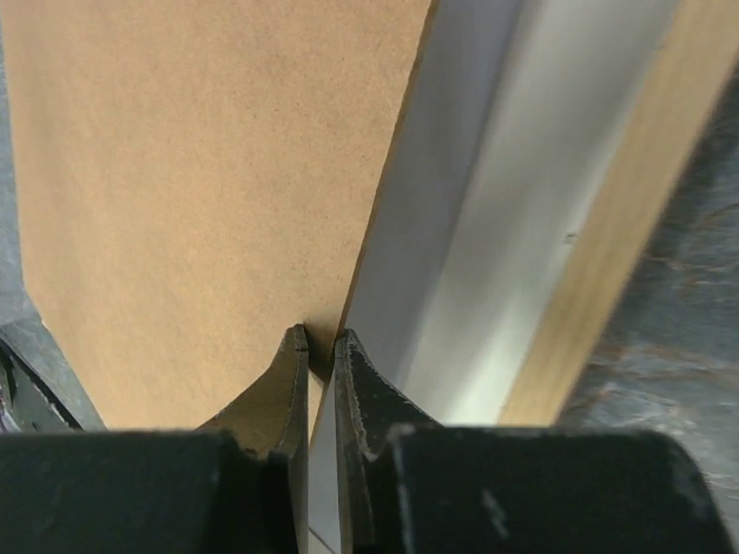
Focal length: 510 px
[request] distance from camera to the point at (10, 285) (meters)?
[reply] 0.537
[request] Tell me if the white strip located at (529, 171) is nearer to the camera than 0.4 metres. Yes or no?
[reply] Yes
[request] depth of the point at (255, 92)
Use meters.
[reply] 0.152
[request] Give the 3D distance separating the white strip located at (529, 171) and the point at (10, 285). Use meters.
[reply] 0.590
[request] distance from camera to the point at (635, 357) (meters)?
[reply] 0.154
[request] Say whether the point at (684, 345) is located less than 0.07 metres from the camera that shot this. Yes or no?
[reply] No
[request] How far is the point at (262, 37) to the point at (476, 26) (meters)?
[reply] 0.061
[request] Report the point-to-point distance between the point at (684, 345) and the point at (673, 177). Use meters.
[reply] 0.046
